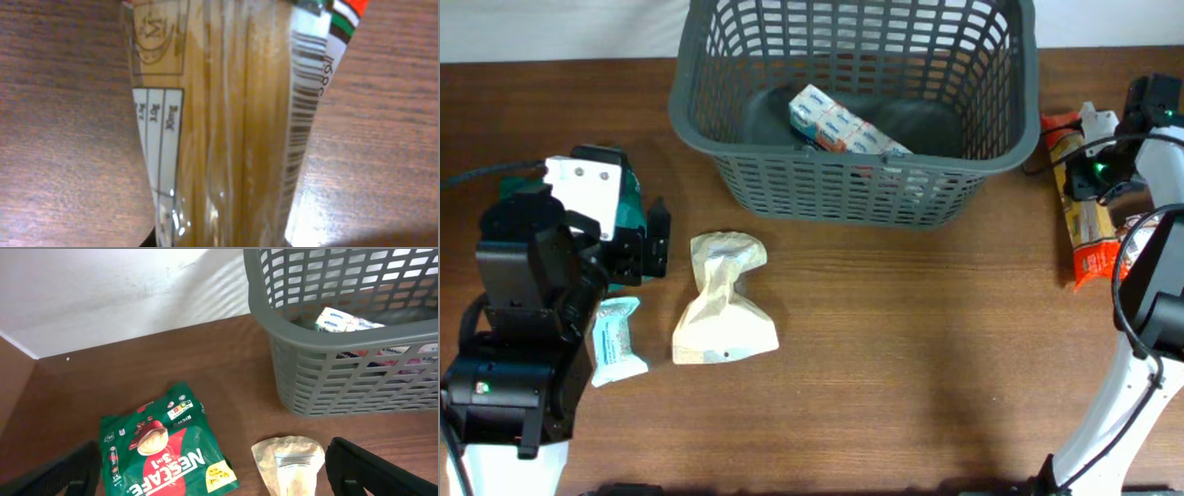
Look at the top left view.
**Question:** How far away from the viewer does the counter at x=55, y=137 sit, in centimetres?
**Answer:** 11.0

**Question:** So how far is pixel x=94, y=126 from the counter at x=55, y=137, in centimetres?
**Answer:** 2.1

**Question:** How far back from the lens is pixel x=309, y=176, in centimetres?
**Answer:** 11.3

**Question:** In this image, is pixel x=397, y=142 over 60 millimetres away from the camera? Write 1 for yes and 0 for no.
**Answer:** 1

